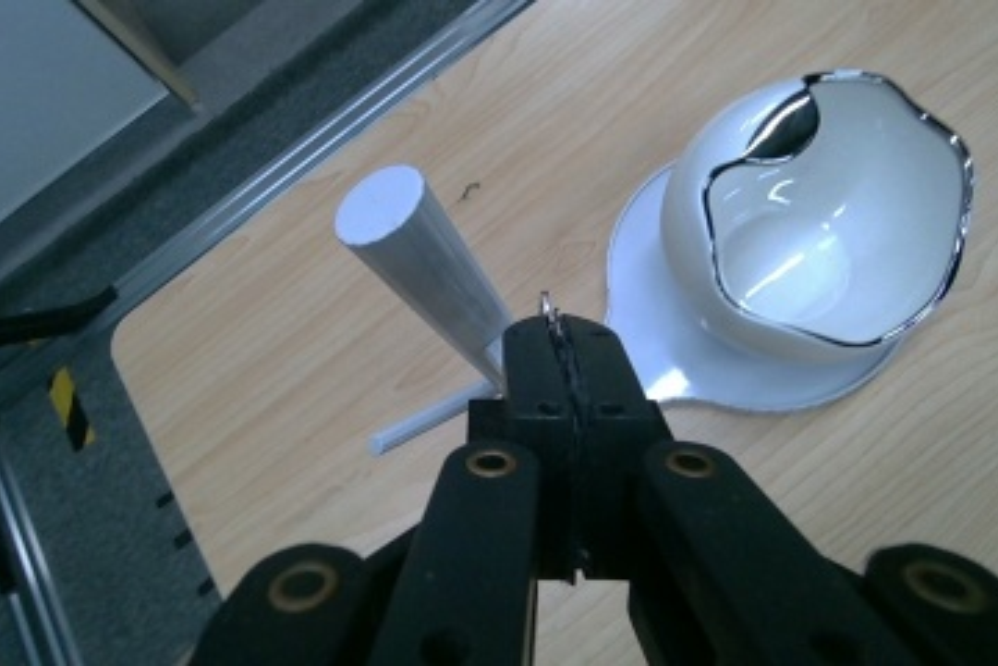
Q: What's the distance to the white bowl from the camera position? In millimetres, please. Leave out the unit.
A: 335
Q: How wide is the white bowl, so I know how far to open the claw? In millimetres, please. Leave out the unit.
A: 127
